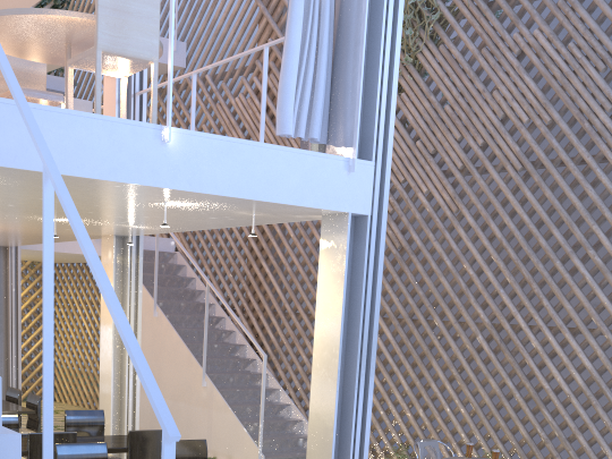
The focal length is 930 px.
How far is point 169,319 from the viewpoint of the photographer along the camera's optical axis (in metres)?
6.25

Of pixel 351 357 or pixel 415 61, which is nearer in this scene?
pixel 351 357

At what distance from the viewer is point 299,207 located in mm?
3116

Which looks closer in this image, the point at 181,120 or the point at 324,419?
the point at 324,419

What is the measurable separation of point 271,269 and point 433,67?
5.63 feet

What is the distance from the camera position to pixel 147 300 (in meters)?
6.34

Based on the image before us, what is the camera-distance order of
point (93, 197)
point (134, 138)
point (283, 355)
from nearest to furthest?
point (134, 138)
point (93, 197)
point (283, 355)

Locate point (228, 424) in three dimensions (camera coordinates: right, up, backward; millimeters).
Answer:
(-465, -1141, -5568)

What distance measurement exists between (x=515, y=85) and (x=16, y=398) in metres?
3.02

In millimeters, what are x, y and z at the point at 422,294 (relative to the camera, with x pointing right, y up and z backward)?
(636, -356, -5274)

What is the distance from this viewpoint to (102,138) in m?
2.70

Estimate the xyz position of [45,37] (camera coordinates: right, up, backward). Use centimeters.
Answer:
(-83, 58, -328)

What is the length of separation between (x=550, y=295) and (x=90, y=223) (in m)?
2.22

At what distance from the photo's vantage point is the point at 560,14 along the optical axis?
487 centimetres

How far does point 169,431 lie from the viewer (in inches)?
46.2

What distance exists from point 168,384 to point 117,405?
4.53 ft

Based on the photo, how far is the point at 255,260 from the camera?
21.5 ft

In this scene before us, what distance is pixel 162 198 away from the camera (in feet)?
10.1

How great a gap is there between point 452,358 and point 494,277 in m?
0.50

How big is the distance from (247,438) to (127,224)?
1832 mm

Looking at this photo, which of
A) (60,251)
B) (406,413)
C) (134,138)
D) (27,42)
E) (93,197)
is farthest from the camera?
(60,251)

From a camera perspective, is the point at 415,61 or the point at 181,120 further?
the point at 181,120

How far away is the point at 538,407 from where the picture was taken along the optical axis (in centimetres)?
461
